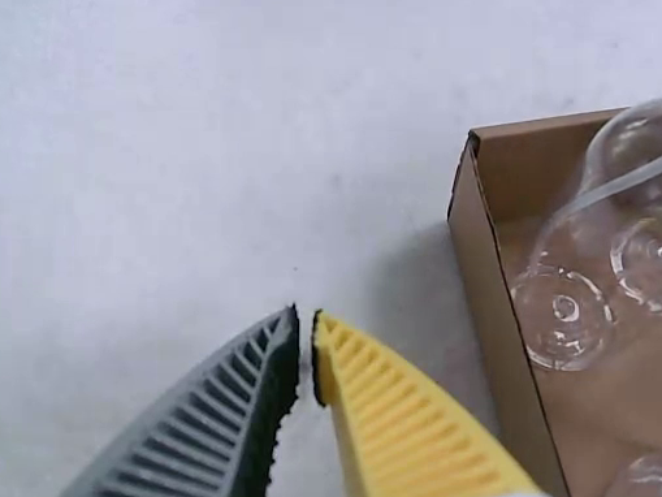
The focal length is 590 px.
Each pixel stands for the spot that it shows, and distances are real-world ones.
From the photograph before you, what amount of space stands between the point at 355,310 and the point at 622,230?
0.098 meters

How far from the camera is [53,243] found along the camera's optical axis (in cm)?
21.4

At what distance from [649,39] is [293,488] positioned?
0.771 ft

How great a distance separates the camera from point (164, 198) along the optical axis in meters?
0.222

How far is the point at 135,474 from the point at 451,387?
0.123 metres

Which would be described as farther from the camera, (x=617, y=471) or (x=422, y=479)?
(x=617, y=471)

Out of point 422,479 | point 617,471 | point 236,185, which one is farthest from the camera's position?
point 236,185

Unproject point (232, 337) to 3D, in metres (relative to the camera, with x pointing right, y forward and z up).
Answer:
(-0.033, 0.196, -0.029)

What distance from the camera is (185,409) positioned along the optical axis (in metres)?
0.098

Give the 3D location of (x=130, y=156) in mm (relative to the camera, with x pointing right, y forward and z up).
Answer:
(-78, 231, 36)

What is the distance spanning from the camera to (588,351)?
188mm

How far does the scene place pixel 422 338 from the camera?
0.194m

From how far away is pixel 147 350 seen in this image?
194 mm

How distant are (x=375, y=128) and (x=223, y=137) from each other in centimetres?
6.1

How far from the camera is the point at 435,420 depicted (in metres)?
0.097

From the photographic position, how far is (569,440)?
0.176m

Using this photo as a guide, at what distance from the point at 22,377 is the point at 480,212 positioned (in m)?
0.152

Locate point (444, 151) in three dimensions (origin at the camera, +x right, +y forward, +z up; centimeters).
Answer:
(4.4, 22.9, 3.8)

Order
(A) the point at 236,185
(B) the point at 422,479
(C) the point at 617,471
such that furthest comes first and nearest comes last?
1. (A) the point at 236,185
2. (C) the point at 617,471
3. (B) the point at 422,479

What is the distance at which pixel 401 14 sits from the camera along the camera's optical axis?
265mm

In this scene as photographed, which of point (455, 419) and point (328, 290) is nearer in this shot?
point (455, 419)

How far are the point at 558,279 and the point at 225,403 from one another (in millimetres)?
138

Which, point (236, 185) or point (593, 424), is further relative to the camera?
point (236, 185)
